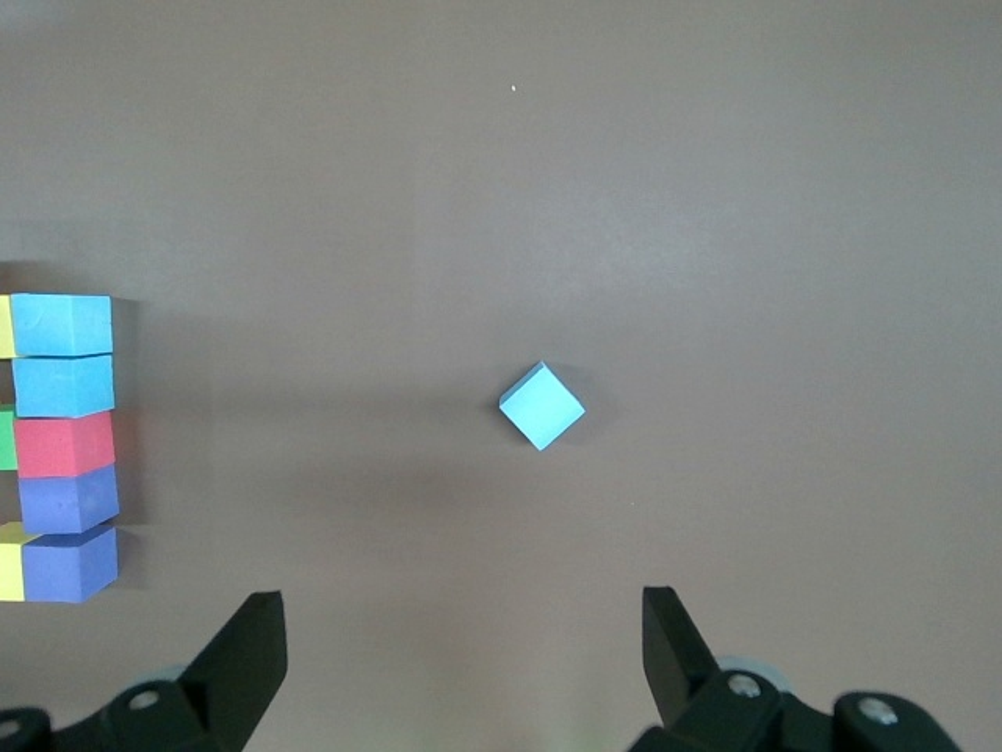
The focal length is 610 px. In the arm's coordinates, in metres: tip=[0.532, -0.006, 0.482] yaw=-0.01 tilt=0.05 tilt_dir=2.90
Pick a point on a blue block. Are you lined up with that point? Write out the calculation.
Blue block: pixel (540, 406)
Spot straight below the gripper: (510, 392)
Gap right in the picture ≈ 0.029 m
Gap up in the picture ≈ -0.014 m
Picture right, in the arm's axes = (cos(yaw), sin(yaw)) = (cos(-0.01), sin(-0.01)) = (1.000, -0.010)
Picture up, in the arm's axes = (-sin(yaw), cos(yaw)) = (0.010, 1.000)
Move = gap right × picture right + gap up × picture up = 0.029 × (1.000, -0.010) + (-0.014) × (0.010, 1.000) = (0.029, -0.014) m
Target = tip + move = (0.532, -0.006) + (0.029, -0.014) = (0.561, -0.020) m
Length of the move = √(0.029² + (-0.014)²) = 0.032 m
Lined up (within 0.02 m)? 0.032 ≥ 0.02, so no
